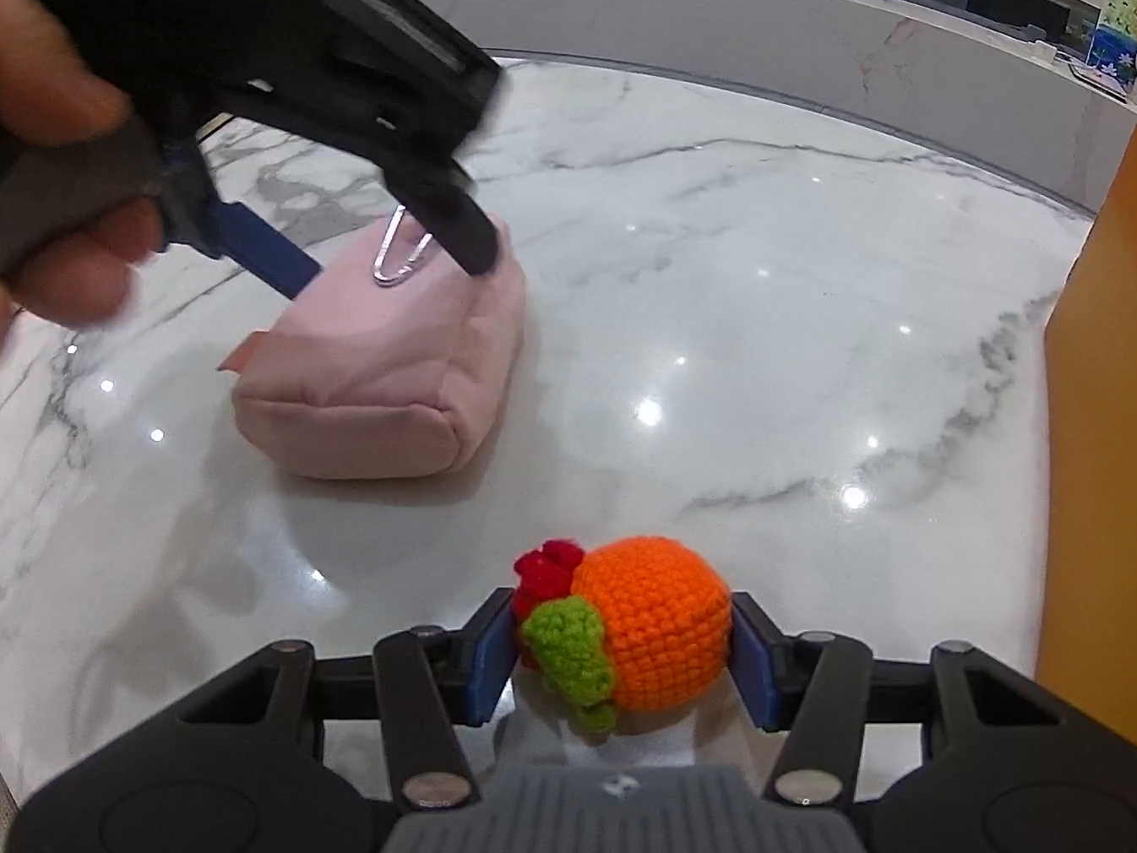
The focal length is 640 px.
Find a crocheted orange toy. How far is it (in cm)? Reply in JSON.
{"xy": [623, 624], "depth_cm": 11.8}
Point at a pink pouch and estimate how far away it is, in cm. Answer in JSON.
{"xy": [370, 380], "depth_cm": 16.5}
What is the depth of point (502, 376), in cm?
19.4
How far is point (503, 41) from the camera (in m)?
1.599
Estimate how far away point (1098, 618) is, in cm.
12.8
